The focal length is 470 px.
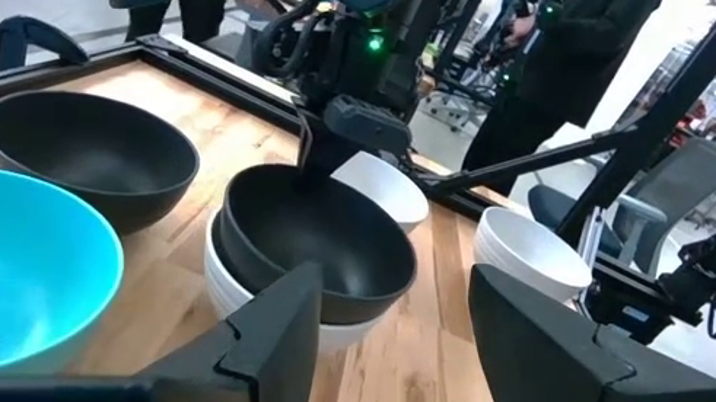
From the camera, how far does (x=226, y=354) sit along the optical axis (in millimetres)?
65

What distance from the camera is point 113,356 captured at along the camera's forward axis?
30.6 centimetres

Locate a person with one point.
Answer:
(576, 26)

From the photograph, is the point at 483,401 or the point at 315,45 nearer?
the point at 315,45

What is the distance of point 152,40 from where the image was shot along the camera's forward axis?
0.769m

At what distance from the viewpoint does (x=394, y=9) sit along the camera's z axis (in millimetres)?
303

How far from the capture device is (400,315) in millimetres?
477

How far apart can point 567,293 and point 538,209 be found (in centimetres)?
210.8

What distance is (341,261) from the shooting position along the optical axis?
1.295ft

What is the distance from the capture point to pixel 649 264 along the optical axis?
2.221 m

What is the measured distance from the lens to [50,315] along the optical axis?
0.290 metres

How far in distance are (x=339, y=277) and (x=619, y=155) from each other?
1.739ft

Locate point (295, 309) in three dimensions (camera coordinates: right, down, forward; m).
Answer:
(-0.011, 0.019, 0.081)

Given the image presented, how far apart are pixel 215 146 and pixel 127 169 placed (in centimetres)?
17.9

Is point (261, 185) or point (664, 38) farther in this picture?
point (664, 38)

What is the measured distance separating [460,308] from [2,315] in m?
0.423

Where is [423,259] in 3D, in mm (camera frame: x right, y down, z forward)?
(83, 74, 596)

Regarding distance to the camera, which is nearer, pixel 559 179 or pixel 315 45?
pixel 315 45
